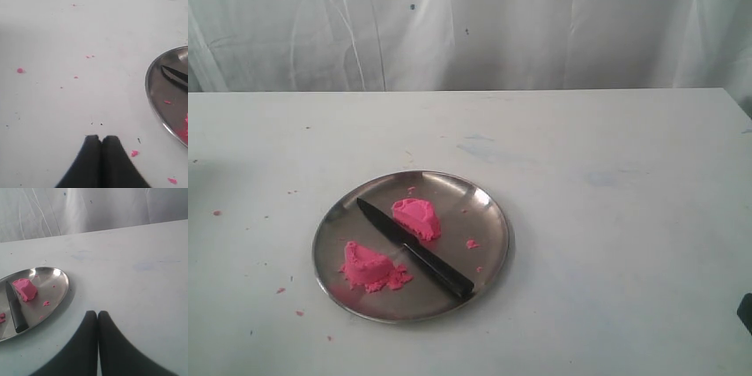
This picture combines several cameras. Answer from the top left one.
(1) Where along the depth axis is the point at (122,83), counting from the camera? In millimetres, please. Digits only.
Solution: 430
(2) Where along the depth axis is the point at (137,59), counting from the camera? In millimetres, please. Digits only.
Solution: 491
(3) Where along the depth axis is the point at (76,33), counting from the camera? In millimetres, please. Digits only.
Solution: 533
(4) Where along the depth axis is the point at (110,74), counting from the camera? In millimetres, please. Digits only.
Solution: 444
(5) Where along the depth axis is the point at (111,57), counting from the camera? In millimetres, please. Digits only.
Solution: 485
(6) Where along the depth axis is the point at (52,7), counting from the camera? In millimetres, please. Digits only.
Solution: 608
